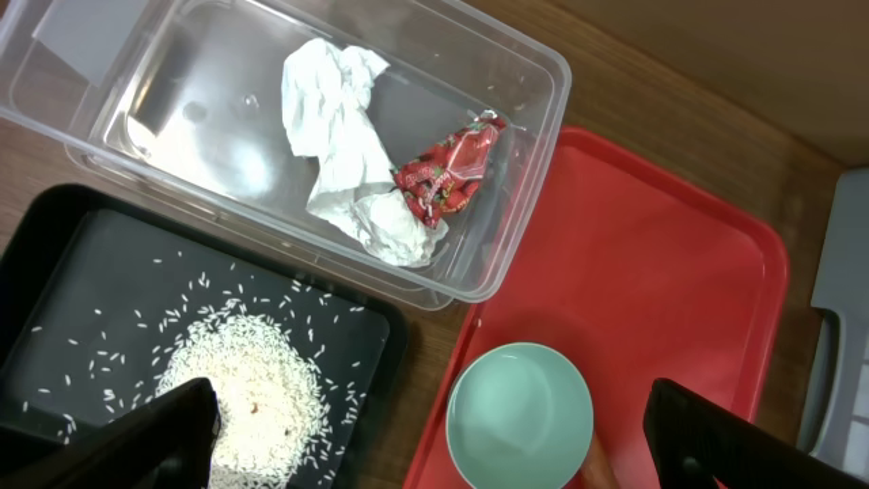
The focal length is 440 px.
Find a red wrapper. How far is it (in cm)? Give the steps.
Position in the image: (439, 178)
Endpoints: (441, 143), (474, 191)
Size in the image = sqrt((474 - 441)**2 + (191 - 143)**2) = 58 px
Actual size ~ 4.9 cm
Distance from the camera = focal length * actual size / size in the image = 440 * 4.9 / 58 = 37.2 cm
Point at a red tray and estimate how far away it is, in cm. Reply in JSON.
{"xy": [644, 287], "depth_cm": 41.8}
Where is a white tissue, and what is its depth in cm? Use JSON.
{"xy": [330, 75], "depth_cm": 33.5}
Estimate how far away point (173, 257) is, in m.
0.334
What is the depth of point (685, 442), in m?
0.081
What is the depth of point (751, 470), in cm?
6.5
